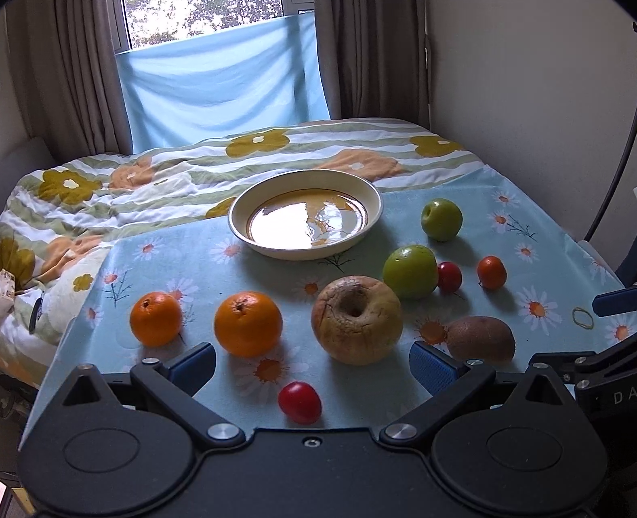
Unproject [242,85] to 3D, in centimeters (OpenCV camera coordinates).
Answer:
(-39.6, -93.4, 138.8)

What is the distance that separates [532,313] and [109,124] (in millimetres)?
1837

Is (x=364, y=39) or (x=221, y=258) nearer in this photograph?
(x=221, y=258)

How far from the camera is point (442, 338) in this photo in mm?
254

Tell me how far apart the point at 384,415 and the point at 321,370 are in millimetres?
67

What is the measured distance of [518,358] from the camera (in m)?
0.225

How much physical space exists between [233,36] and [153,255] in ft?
4.695

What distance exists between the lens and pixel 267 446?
0.055 m

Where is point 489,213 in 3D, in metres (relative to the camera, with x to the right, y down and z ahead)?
(0.258, -0.073, 0.401)

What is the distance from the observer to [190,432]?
5.9cm

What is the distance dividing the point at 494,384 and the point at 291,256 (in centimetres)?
26.0

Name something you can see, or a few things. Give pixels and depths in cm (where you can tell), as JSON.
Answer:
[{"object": "wrinkled yellow apple", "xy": [356, 320], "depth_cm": 21.4}, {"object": "brown kiwi", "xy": [481, 339], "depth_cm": 21.4}, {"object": "wall", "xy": [539, 77]}, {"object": "flowered quilt", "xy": [156, 186], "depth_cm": 96.9}, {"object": "cream bowl", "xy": [305, 215], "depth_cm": 40.8}, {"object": "yellow rubber band", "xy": [583, 318]}]

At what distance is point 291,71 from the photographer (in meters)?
1.398

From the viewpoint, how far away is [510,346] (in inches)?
8.24

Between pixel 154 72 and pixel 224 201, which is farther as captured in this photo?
pixel 154 72

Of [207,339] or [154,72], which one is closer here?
[207,339]

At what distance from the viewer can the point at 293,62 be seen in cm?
136.5

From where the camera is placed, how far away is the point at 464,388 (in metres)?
0.076
